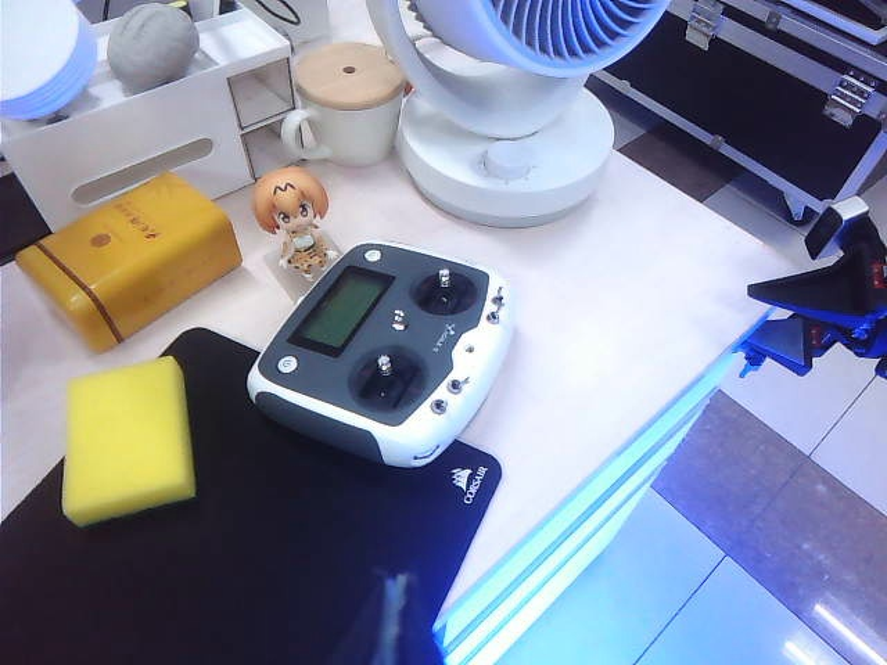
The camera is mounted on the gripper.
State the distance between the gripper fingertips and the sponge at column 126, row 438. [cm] Around 36.9 cm.
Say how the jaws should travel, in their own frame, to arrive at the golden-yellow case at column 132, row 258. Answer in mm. Left: 232 mm, down: 97 mm, forward: 366 mm.
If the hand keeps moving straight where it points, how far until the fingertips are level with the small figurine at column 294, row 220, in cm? Around 39.8 cm.
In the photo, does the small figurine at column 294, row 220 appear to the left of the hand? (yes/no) Yes.
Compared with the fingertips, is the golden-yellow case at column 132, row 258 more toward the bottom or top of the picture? Top.
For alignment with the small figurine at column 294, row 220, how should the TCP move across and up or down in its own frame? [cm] Left: 11.8 cm, down: 7.8 cm.
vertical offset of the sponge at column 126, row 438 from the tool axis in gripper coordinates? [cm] Down: 17.5 cm.
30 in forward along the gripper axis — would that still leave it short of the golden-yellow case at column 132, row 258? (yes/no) No.
